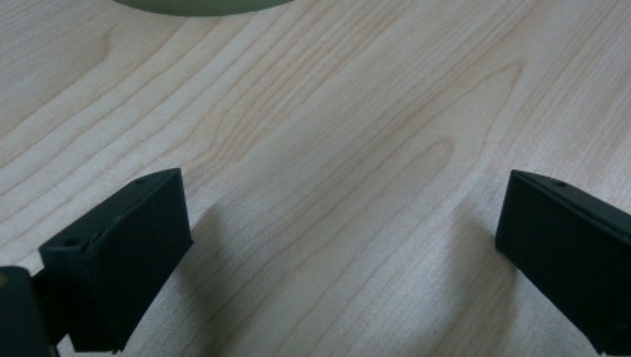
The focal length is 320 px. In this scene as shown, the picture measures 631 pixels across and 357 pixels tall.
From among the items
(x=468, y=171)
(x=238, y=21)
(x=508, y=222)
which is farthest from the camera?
(x=238, y=21)

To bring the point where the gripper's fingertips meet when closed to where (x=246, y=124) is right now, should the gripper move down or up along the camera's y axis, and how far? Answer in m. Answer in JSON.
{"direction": "up", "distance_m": 0.026}

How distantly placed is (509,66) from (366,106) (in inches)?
2.36

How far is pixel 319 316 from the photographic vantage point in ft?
0.29

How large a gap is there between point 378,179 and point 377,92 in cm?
3.5

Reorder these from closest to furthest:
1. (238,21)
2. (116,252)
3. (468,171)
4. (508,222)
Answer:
1. (116,252)
2. (508,222)
3. (468,171)
4. (238,21)

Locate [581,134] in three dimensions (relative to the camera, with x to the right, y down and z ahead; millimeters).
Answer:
(93, -15, 112)

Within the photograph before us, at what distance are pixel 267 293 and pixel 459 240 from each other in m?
0.06

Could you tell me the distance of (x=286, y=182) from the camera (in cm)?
10.4

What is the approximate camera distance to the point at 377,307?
0.09m

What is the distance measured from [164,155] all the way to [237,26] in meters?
0.06

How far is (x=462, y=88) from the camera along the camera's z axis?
0.12 m

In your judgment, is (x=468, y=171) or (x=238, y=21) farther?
(x=238, y=21)

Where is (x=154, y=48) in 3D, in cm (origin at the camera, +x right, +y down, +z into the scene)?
(-6.4, -5.2, 12.8)

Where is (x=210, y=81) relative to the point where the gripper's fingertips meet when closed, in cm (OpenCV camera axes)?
(-4.9, -4.4, 0.7)

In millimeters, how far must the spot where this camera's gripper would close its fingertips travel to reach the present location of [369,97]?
39

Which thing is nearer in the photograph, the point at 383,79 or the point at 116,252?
the point at 116,252

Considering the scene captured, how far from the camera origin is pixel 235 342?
8.5cm

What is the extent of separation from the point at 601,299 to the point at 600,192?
0.06m

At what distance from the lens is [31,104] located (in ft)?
0.38

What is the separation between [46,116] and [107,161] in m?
0.03

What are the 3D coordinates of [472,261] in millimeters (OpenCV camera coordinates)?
(46, 24, 94)

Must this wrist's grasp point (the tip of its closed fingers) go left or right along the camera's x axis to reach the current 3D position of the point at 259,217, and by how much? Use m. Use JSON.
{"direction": "left", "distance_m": 0.027}

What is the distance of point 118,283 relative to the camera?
60 mm

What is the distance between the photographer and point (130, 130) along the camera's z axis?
11.2cm

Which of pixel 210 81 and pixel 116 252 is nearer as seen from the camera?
pixel 116 252

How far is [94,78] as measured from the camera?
0.12m
